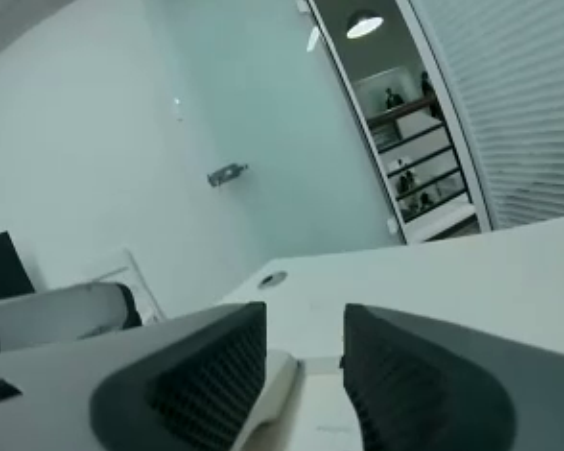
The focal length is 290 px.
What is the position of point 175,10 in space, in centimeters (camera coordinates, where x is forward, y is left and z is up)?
(121.0, 58.5, 107.9)

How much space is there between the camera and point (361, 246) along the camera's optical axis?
1514 mm

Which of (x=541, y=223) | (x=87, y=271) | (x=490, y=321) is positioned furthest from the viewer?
(x=87, y=271)

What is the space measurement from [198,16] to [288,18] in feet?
1.542

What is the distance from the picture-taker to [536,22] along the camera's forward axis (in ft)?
0.920

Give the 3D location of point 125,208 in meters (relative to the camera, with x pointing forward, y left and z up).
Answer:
(1.484, 0.840, 0.070)

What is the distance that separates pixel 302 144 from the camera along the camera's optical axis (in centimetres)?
139.5

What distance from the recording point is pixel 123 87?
1.316 m

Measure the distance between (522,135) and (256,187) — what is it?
1175 mm

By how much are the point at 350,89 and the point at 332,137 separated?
0.268m

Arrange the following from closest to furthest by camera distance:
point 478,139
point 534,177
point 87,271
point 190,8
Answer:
point 534,177 → point 478,139 → point 190,8 → point 87,271

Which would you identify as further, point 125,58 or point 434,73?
point 125,58

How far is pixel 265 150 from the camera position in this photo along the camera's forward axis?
55.17 inches

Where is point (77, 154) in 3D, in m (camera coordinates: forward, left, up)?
(1.411, 1.135, 0.346)

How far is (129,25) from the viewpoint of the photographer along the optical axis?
123.0cm

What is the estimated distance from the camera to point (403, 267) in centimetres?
41.2

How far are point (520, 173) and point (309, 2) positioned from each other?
1.317 metres

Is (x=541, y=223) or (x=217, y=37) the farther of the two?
(x=217, y=37)

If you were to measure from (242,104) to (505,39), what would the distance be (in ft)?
3.889

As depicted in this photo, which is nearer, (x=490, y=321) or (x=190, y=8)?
(x=490, y=321)

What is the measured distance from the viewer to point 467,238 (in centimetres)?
38.0

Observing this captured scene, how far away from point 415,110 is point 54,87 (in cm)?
214.4

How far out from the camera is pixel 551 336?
0.186 m
